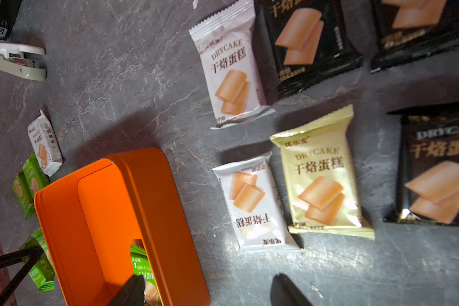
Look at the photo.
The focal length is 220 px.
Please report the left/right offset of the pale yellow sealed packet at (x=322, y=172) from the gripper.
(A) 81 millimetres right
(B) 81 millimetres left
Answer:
A
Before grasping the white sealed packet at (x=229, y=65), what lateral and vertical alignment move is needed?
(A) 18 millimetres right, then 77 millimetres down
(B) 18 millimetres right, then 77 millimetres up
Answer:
B
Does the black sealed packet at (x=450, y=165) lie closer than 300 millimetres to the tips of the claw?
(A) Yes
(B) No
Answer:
A
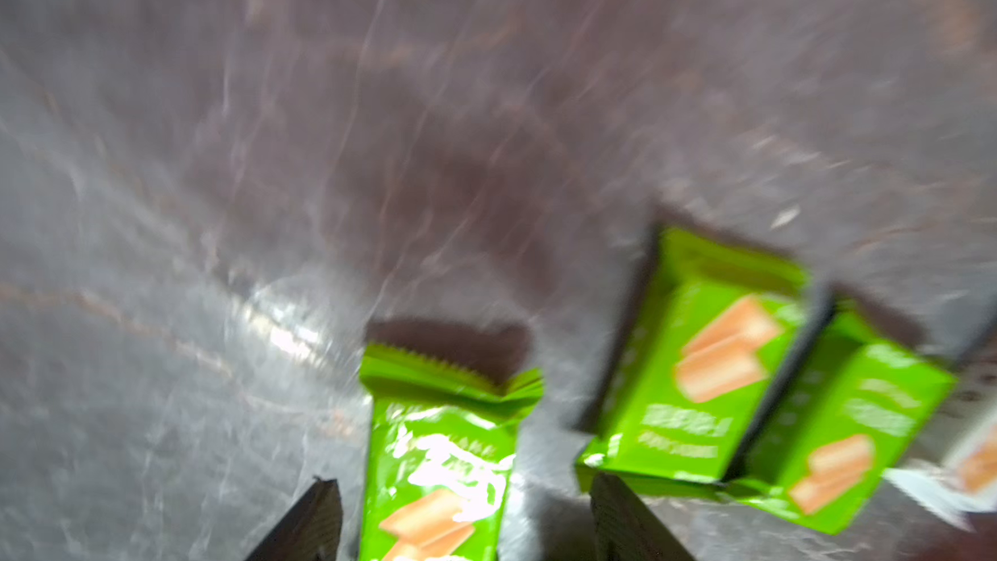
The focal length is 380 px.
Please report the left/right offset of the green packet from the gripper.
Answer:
9 millimetres left
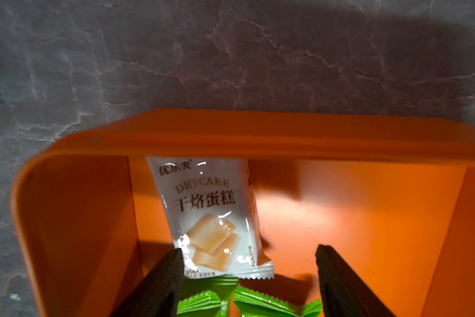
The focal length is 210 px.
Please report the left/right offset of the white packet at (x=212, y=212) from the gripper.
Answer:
19 millimetres left
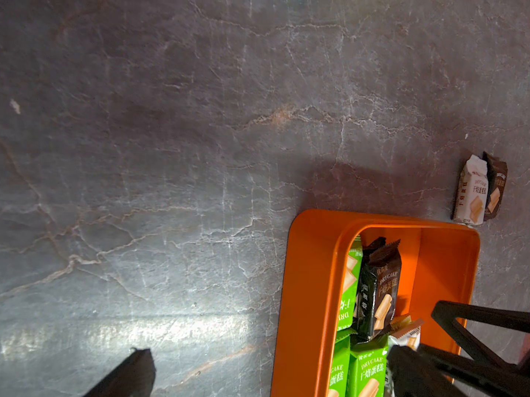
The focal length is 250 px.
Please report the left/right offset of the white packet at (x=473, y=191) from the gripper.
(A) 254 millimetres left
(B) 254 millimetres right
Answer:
B
